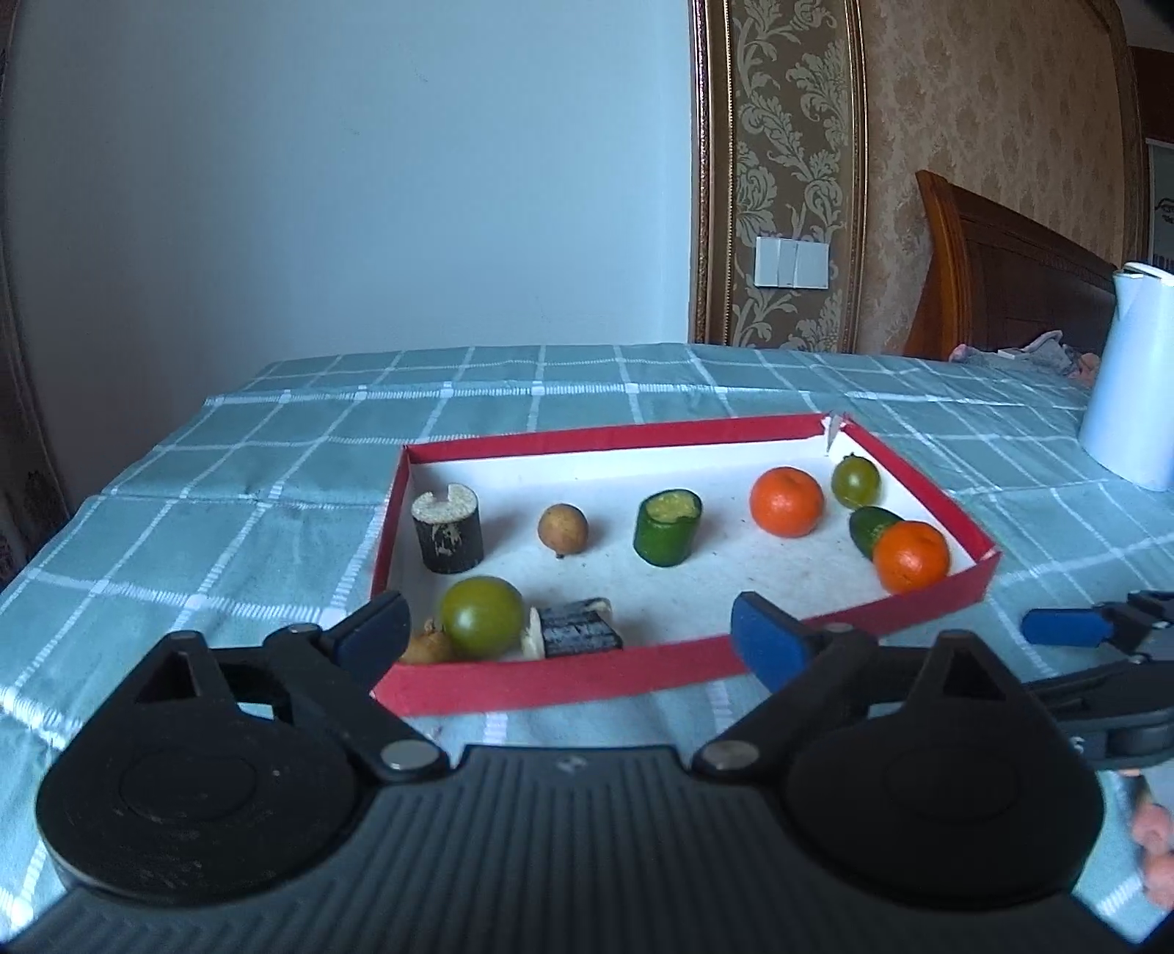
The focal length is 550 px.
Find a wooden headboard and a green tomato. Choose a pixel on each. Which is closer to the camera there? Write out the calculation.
Wooden headboard: pixel (1004, 279), depth ≈ 101.4 cm
Green tomato: pixel (483, 610), depth ≈ 21.1 cm
Compare the depths: 21.1 < 101.4
Closer to the camera: green tomato
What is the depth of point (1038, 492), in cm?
34.1
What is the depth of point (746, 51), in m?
0.696
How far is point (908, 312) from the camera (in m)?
1.085
